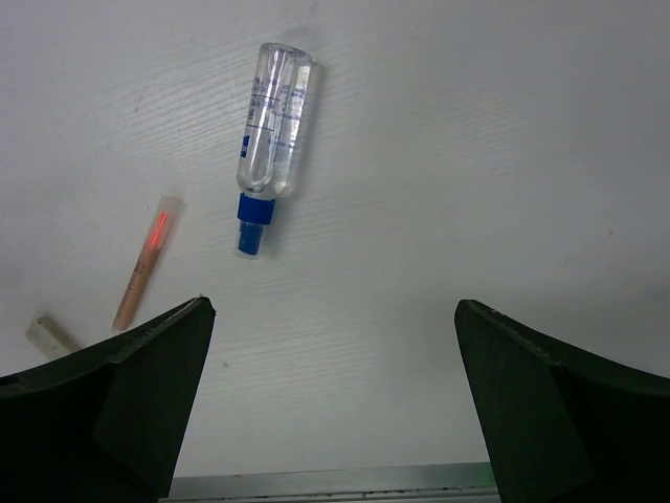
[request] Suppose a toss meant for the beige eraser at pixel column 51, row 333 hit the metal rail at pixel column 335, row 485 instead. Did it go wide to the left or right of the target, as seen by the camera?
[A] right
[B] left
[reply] [A]
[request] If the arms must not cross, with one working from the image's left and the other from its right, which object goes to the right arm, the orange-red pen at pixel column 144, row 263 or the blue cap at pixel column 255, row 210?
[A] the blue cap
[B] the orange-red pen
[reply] [A]
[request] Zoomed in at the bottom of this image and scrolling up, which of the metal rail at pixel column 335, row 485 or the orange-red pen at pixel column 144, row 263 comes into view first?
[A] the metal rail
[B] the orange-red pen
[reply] [A]
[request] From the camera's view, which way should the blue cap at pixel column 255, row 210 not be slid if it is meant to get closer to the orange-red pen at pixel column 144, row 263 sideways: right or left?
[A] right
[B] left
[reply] [A]
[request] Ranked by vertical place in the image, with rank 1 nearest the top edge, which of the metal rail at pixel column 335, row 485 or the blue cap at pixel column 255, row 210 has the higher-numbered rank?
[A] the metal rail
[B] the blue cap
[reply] [A]
